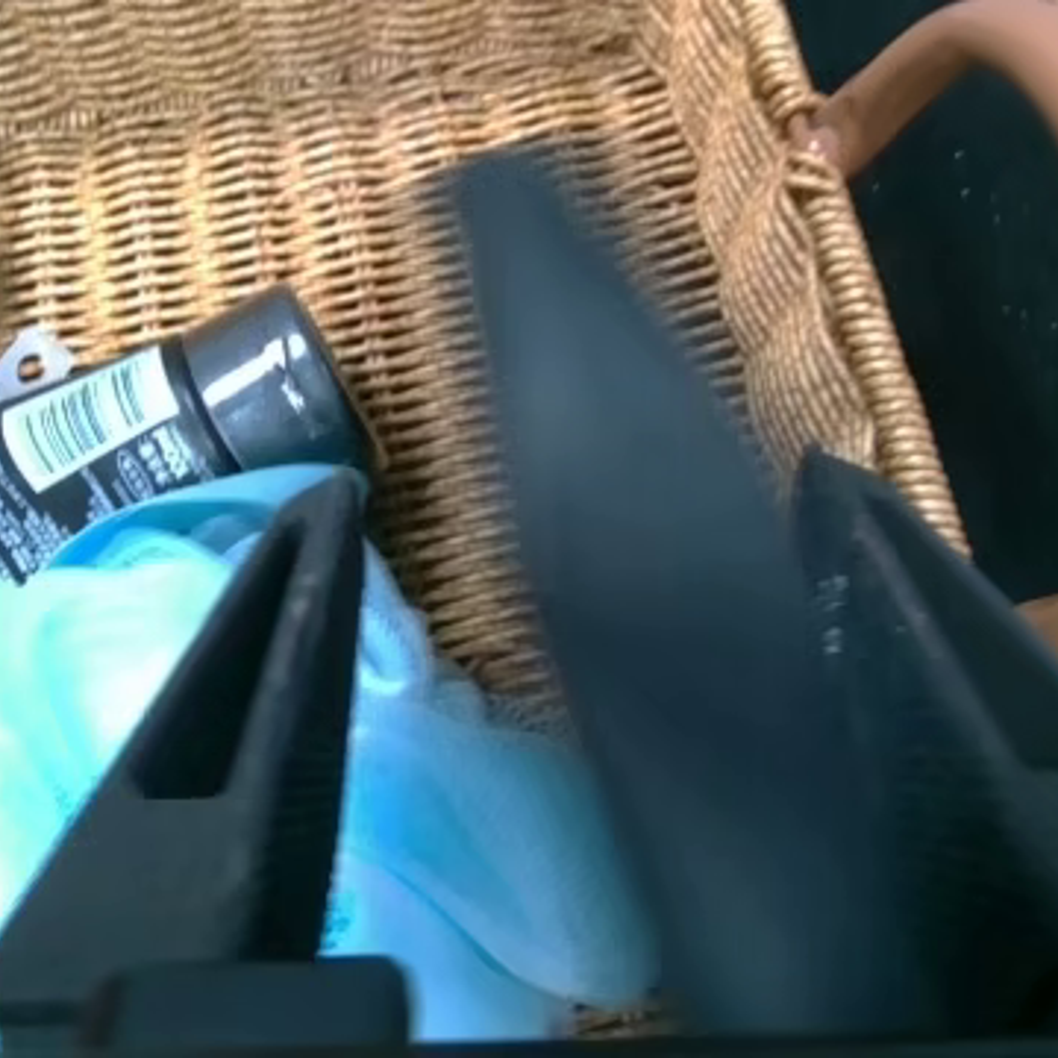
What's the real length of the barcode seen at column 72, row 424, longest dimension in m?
About 0.037 meters.
